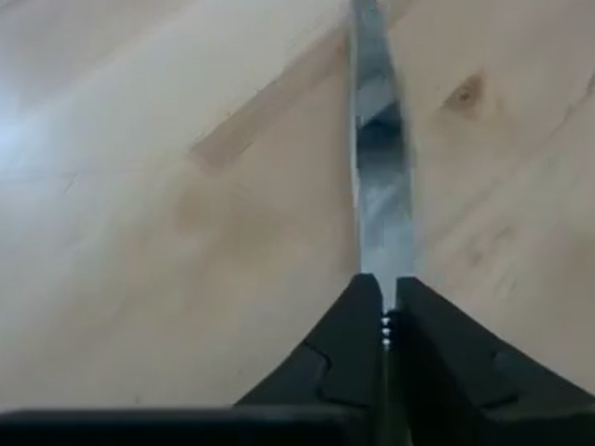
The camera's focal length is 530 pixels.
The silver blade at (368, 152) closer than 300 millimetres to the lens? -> yes
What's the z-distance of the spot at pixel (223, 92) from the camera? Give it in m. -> 0.153 metres
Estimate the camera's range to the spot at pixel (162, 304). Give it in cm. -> 12.2 centimetres
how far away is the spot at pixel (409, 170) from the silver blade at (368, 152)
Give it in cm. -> 1.1 centimetres
